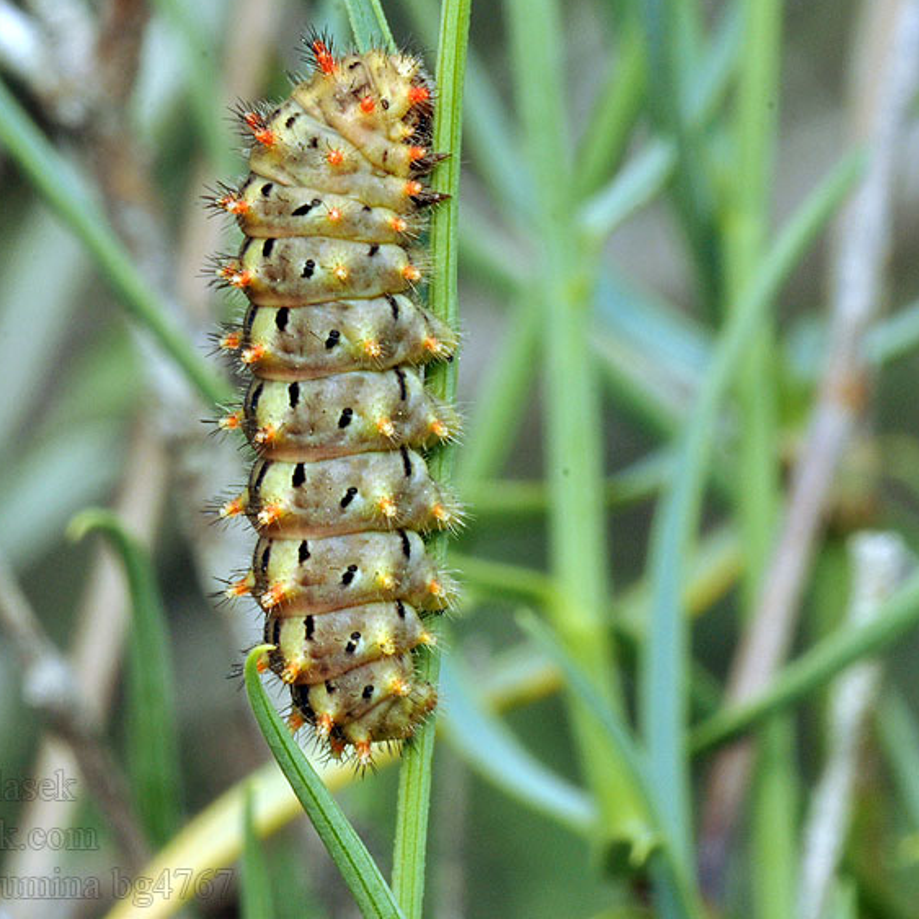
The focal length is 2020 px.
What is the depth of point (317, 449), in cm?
8.3
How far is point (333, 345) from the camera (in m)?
0.082
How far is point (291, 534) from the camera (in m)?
0.082
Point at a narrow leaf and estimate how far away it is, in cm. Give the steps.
Position in the image: (146, 681)
Edge pixels: (110, 511), (168, 834)
Span in the image = sqrt((168 - 110)**2 + (834 - 511)**2) = 328 px
Physical span ~ 1.5 cm
Depth = focal length * physical span / span in the image = 2020 * 1.5 / 328 = 9.2 cm
